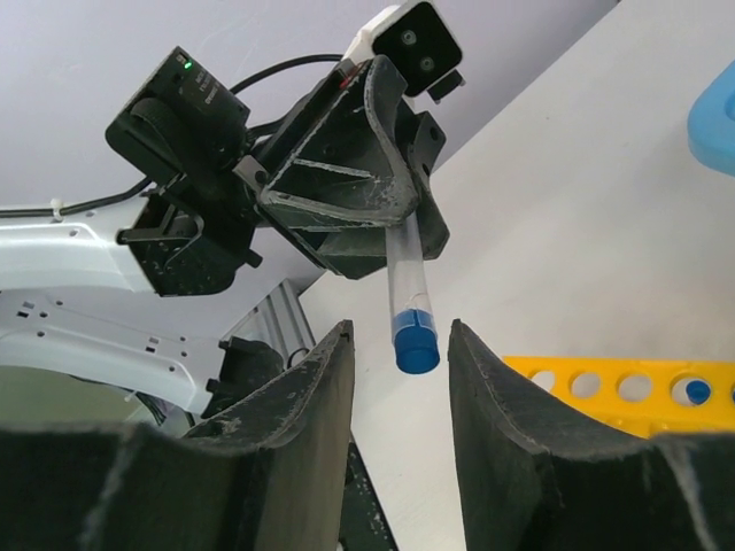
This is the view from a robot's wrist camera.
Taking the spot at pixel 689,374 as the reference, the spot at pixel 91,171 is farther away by 39.8 centimeters.
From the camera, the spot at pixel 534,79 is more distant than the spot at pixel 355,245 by 57.3 centimeters.
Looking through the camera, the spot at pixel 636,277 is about 43.9 centimeters away.
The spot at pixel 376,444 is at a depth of 52.2 centimeters.
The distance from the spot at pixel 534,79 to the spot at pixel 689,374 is 64.5 centimeters.
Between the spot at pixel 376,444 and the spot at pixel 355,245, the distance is 35.8 centimeters.
